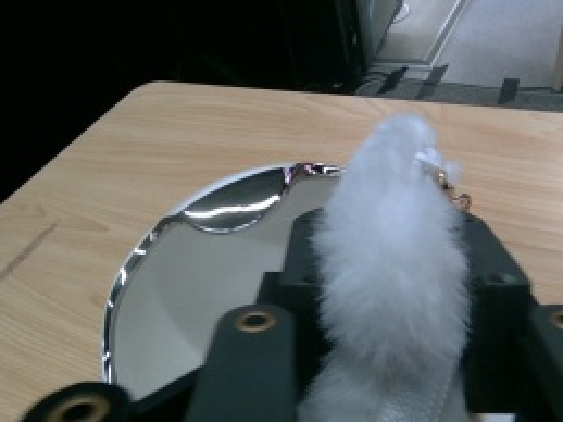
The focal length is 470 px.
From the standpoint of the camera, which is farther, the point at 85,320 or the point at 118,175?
the point at 118,175

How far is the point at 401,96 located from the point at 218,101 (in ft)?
3.781

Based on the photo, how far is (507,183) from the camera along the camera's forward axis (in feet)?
0.982

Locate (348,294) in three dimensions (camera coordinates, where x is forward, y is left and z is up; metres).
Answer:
(0.077, -0.011, -0.014)

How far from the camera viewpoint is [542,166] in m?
0.302

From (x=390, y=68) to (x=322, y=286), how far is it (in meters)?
1.685

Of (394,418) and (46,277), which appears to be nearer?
(394,418)

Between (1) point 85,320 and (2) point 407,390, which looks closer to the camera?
(2) point 407,390

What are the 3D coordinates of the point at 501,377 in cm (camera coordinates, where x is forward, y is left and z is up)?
(7.4, -3.7, -2.8)

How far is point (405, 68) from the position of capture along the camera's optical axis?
1609 millimetres

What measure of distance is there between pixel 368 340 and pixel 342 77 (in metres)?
1.485

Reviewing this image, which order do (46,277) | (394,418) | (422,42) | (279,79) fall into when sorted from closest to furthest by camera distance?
1. (394,418)
2. (46,277)
3. (279,79)
4. (422,42)

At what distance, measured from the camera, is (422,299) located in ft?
0.241

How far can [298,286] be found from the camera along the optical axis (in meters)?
0.080

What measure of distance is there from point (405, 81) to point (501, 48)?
0.368 m

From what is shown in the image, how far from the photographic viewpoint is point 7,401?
29.0cm

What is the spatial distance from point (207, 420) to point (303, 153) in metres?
0.334

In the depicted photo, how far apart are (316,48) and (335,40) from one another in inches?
2.51

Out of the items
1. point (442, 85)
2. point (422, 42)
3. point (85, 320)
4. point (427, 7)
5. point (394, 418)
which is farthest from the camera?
point (427, 7)

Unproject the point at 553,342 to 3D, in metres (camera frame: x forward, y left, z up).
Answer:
(0.062, -0.039, -0.019)

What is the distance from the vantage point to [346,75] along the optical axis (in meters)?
1.485

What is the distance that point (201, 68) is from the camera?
1319mm

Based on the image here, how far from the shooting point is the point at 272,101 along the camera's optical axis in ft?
1.471
